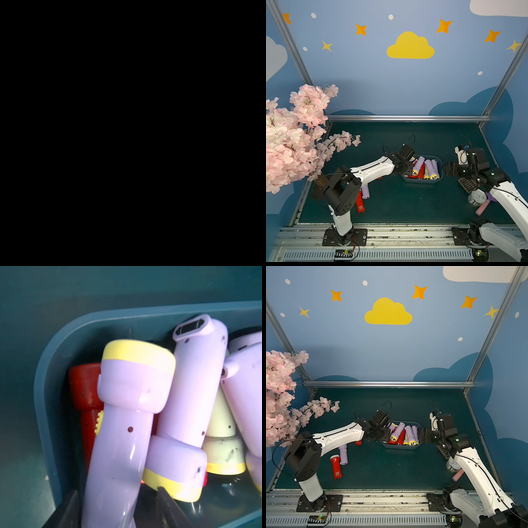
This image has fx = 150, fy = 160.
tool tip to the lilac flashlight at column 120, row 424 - 0.039 m
